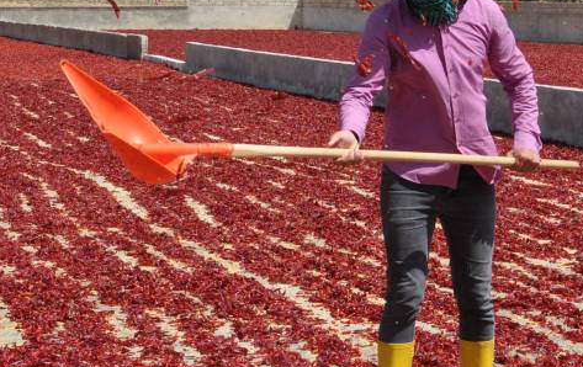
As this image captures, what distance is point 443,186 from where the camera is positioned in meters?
5.14

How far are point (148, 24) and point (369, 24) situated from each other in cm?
4959

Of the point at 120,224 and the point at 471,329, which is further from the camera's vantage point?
the point at 120,224

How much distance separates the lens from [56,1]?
7383 centimetres

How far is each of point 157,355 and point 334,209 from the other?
4.67 m

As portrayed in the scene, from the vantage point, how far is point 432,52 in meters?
5.16

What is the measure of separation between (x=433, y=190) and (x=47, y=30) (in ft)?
123

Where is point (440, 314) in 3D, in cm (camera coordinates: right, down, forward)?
(88, 77, 753)

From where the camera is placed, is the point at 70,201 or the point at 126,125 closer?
the point at 126,125

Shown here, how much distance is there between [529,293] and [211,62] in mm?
19336

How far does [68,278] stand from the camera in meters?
8.63

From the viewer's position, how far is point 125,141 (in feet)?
16.9

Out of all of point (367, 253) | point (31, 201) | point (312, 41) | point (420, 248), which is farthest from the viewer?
point (312, 41)

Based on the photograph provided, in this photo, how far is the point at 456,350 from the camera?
6749 millimetres

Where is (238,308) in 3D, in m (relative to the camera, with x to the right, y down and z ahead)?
(-0.32, 0.75, 7.75)

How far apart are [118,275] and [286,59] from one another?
14.9 m

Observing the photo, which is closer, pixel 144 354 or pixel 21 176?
pixel 144 354

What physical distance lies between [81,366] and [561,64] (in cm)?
2402

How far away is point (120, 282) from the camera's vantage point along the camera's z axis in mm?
8506

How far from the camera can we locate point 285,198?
39.1ft

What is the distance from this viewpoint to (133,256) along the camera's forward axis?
30.7 ft

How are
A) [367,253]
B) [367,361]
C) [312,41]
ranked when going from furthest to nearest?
[312,41] → [367,253] → [367,361]

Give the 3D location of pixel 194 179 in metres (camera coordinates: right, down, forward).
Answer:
(-1.00, -0.05, 13.18)
